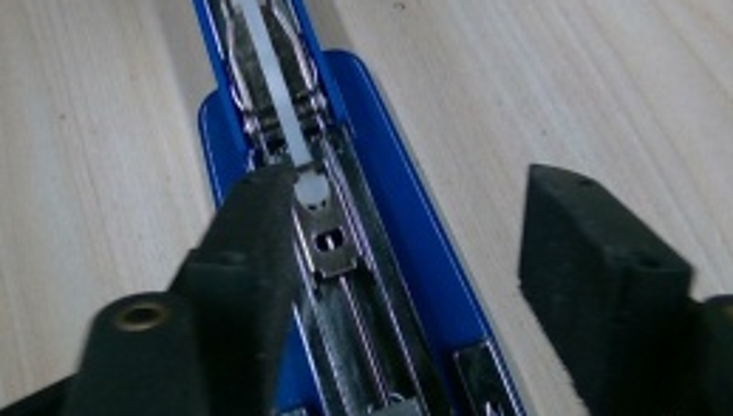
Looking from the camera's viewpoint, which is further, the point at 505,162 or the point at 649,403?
the point at 505,162

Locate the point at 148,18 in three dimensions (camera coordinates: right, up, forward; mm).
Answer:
(-66, 58, 182)

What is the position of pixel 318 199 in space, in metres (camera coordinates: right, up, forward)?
(-0.011, 0.002, 0.139)

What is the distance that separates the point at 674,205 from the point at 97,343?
0.15 meters

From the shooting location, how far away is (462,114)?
0.17 metres

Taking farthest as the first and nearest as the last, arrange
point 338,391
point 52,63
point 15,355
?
point 52,63 > point 15,355 > point 338,391

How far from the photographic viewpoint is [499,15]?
177 mm

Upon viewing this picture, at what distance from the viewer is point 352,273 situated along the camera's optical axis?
0.451ft

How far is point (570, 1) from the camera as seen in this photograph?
0.581 feet

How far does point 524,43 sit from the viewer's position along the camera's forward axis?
0.17 m

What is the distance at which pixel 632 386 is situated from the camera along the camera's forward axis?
0.245ft

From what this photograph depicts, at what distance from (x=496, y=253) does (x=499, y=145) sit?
3.0cm

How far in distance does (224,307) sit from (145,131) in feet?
0.38

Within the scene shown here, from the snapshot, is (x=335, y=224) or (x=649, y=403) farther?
(x=335, y=224)

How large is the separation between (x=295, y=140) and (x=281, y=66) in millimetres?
18

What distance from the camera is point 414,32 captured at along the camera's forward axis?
0.580 ft

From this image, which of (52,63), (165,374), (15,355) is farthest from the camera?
(52,63)

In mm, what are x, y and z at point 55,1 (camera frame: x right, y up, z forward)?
(-97, 64, 185)

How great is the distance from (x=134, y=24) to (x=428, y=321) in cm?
12.4

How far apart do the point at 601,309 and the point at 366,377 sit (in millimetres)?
67

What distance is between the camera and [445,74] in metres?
0.17

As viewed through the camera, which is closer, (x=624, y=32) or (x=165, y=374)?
(x=165, y=374)

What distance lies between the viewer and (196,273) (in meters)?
0.07
